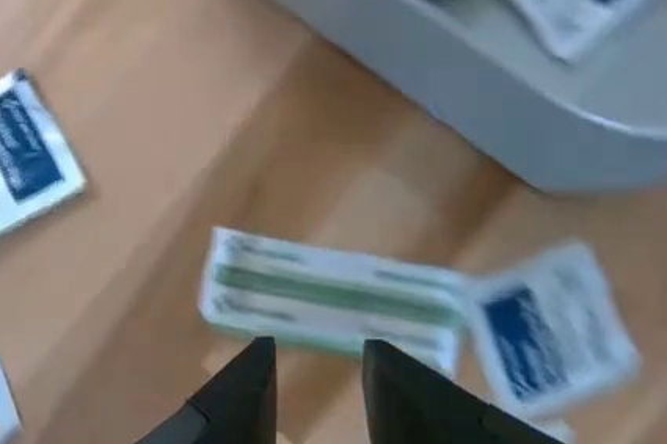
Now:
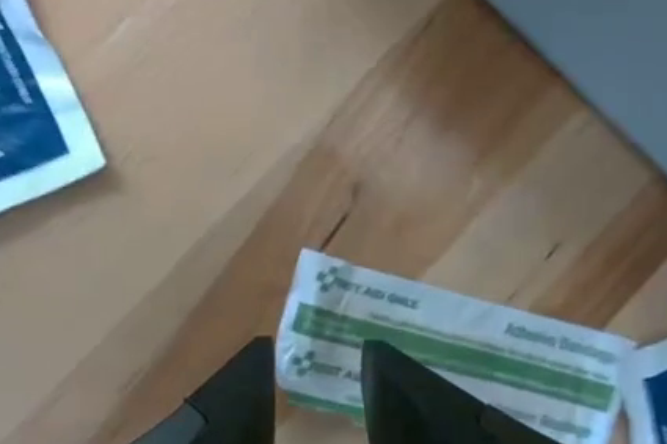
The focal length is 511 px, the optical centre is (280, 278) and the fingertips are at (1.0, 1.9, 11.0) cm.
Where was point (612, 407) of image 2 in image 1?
[458, 325]
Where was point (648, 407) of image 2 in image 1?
[488, 325]
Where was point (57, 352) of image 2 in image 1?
[65, 307]
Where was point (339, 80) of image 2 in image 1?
[235, 112]
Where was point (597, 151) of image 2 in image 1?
[432, 140]
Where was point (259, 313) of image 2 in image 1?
[192, 274]
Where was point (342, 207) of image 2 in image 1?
[246, 197]
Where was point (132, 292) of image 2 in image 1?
[110, 265]
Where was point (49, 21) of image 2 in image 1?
[47, 98]
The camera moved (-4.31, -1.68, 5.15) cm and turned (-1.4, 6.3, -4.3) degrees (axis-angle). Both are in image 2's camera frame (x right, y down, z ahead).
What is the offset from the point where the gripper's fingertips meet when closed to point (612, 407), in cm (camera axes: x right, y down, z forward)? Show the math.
Same point in image 1: (458, 325)
Lens distortion: small
Corrected for the turn = (458, 325) rotated by (1.4, -6.3, 4.3) degrees = (393, 322)
Disparity in x = 393 − 612 = -219 px
Pixels from centre = 393 − 280 = 113 px
Depth = (focal length × move right − pixels from centre × move ahead) / disparity = (511 × (-4.31) − 113 × 5.15) / (-219) = (-2202.41 − 581.95) / (-219) = -2784.36 / (-219) = 12.7 cm
Right of the camera = (x − centre x) × depth / focal length = (612 − 280) × 12.7 / 511 = 8.3 cm
Down from the camera = (y − centre y) × depth / focal length = (407 − 278) × 12.7 / 511 = 3.2 cm
Offset = (right, down, depth) − fingertips = (8.3, 3.2, 12.7) − (1.0, 1.9, 11.0) = (7.3, 1.3, 1.7) cm
If I closed now, would that point be between the fingertips? no
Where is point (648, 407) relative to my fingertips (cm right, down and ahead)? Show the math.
Same point in image 1: (488, 325)
Lens distortion: small
Corrected for the turn = (488, 325) rotated by (1.4, -6.3, 4.3) degrees = (421, 324)
Disparity in x = 421 − 648 = -227 px
Pixels from centre = 421 − 280 = 141 px
Depth = (focal length × move right − pixels from centre × move ahead) / disparity = (511 × (-4.31) − 141 × 5.15) / (-227) = (-2202.41 − 726.15) / (-227) = -2928.56 / (-227) = 12.9 cm
Right of the camera ≈ 9.5 cm
Down from the camera ≈ 3.3 cm
Offset = (right, down, depth) − fingertips = (9.5, 3.3, 12.9) − (1.0, 1.9, 11.0) = (8.5, 1.4, 1.9) cm
If I closed now, would that point be between the fingertips? no
